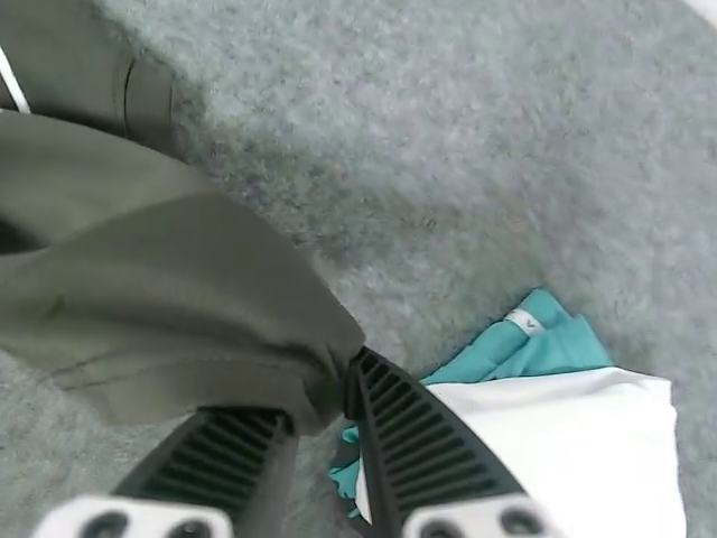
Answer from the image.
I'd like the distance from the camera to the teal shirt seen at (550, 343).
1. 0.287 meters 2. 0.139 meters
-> 1.
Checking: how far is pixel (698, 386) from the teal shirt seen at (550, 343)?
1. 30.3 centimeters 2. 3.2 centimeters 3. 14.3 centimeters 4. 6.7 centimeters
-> 3.
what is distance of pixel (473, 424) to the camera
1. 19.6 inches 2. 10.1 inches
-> 2.
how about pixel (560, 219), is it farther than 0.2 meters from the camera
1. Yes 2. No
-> 1.
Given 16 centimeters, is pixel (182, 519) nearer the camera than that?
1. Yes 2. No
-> 1.
